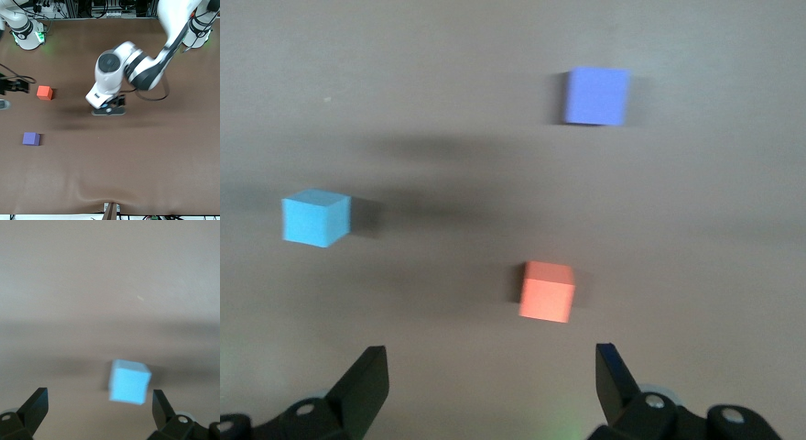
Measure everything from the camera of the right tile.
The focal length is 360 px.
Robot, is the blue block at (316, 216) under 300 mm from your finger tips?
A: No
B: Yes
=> A
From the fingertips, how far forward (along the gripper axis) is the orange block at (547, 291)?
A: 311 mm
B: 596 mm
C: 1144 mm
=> A
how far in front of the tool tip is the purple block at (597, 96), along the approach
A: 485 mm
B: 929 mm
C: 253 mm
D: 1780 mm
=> C
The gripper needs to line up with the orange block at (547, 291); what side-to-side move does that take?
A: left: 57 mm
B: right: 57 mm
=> B
